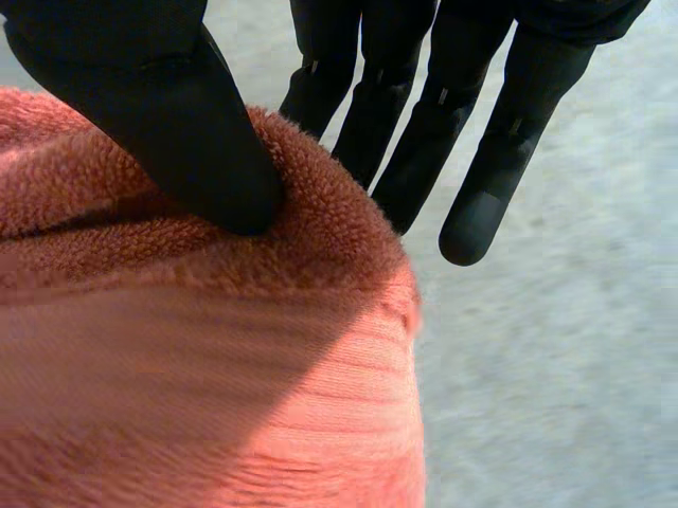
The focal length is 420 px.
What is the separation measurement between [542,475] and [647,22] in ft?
2.11

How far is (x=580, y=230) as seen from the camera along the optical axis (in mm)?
562

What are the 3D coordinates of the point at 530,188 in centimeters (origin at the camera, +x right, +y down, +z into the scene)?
(26.9, -8.5, 57.5)

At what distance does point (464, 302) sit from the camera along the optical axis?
1.833ft

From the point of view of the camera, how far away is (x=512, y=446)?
0.53 meters

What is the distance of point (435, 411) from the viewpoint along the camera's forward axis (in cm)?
54.4

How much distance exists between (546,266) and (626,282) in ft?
0.34

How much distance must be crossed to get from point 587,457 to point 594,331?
0.16m

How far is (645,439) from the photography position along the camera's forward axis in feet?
1.70

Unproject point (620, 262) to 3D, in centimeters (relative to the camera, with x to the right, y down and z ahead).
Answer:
(38.0, 1.7, 55.1)

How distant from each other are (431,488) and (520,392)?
0.17 meters

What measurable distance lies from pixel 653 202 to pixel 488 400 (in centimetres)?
34.7

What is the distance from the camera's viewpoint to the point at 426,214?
1.895 ft

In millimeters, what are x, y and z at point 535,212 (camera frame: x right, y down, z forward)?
(274, -53, 569)

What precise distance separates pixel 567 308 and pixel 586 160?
0.21 m

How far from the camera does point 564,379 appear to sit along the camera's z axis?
0.54m

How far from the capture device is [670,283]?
54.0 cm

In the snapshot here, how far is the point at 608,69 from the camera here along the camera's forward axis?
58.7 cm
